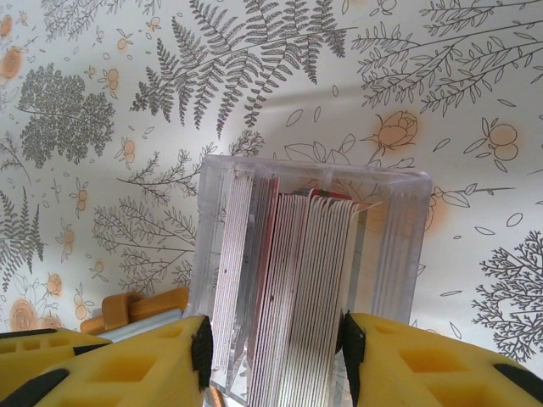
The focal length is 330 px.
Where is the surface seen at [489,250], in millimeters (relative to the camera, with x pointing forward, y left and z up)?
(146, -96, -21)

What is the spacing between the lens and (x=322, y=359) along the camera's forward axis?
0.326 feet

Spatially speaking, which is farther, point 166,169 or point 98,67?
point 98,67

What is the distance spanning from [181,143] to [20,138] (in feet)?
0.622

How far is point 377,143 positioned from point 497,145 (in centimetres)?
5.2

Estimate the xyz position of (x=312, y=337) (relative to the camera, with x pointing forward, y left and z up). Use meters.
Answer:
(0.100, -0.012, -0.041)

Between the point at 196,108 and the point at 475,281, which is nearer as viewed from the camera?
the point at 475,281

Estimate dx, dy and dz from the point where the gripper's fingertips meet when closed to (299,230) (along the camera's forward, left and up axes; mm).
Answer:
(11, -7, 27)

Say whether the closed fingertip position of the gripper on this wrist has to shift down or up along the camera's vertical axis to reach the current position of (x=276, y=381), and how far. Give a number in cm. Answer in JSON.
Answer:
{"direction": "down", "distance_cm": 2.2}

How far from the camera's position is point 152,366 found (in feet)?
0.221

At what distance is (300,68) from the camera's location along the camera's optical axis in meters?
0.186

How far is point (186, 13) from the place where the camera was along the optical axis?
22.2 centimetres

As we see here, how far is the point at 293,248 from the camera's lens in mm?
105

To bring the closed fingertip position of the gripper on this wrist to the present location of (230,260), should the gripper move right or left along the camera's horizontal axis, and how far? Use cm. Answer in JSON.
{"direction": "left", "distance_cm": 1.8}

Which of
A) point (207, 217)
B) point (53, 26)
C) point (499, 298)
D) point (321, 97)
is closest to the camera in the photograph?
point (499, 298)

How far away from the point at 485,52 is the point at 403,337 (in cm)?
14.1

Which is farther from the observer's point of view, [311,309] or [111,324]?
[111,324]

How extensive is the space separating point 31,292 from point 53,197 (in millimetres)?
88

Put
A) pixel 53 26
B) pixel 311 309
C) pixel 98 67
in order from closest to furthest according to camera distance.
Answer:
pixel 311 309, pixel 98 67, pixel 53 26

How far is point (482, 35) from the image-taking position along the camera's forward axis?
149 mm

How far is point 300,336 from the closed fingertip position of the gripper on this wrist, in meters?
0.013

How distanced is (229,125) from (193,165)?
0.036 metres

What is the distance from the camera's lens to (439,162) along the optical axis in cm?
15.6

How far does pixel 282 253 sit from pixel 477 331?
0.348ft

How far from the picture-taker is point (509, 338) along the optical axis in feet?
0.467

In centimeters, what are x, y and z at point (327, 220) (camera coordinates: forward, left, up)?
(10.1, -1.6, -0.5)

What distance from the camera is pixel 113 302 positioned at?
0.736 ft
